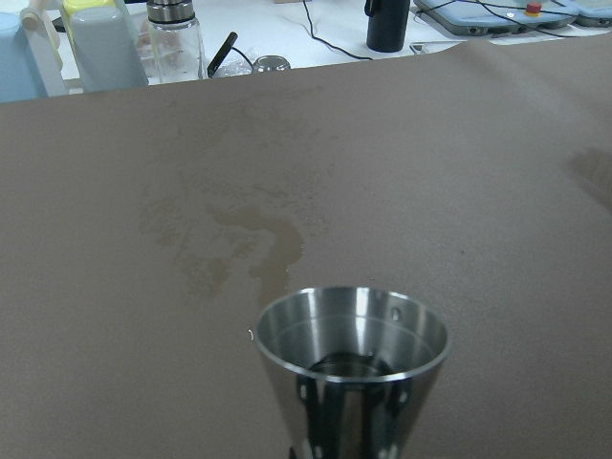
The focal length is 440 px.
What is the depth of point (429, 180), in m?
0.363
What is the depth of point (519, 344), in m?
0.250
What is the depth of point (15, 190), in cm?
34.2
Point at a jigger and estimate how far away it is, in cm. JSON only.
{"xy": [354, 356], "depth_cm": 19.8}
